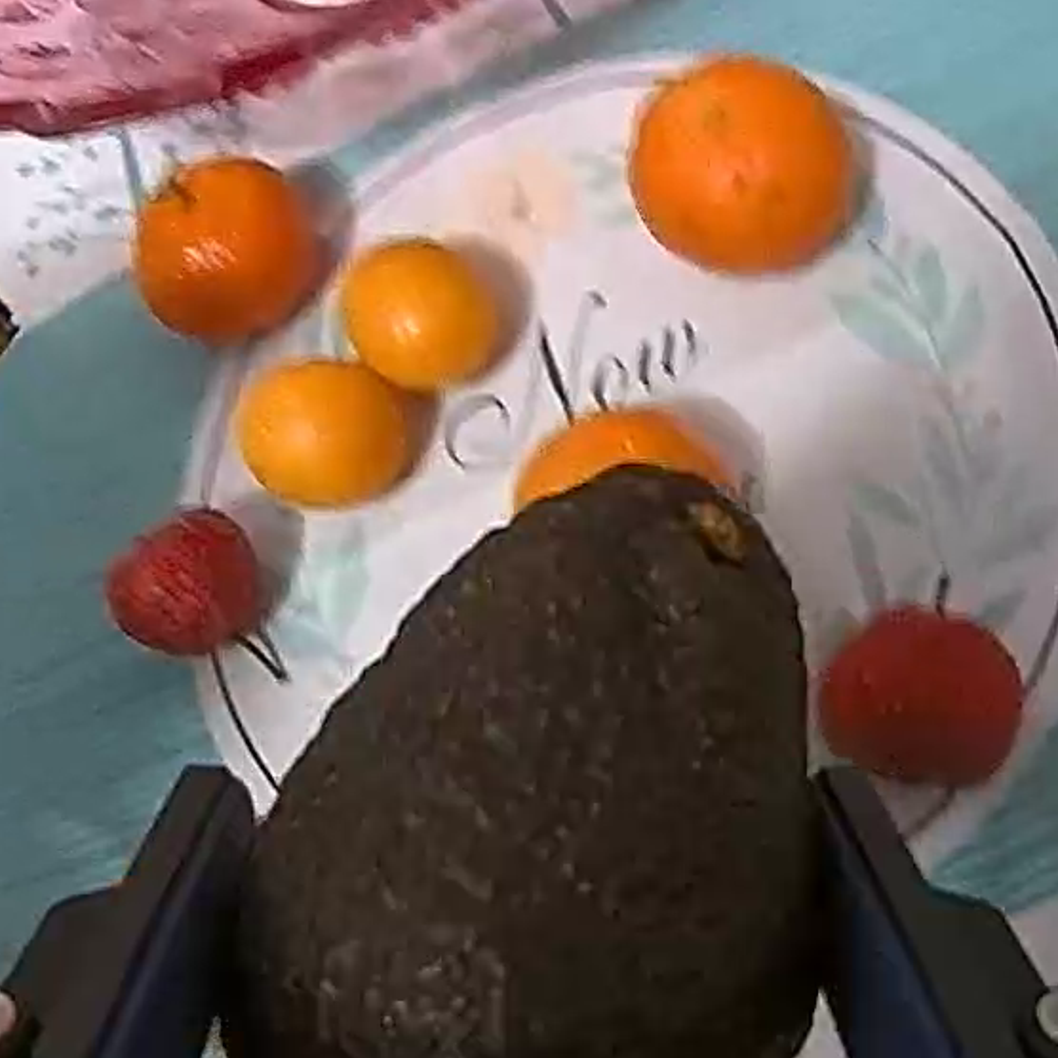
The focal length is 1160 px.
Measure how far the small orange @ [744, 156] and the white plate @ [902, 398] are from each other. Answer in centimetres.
5.7 centimetres
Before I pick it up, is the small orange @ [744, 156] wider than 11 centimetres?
No
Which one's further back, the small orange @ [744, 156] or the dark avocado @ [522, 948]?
The small orange
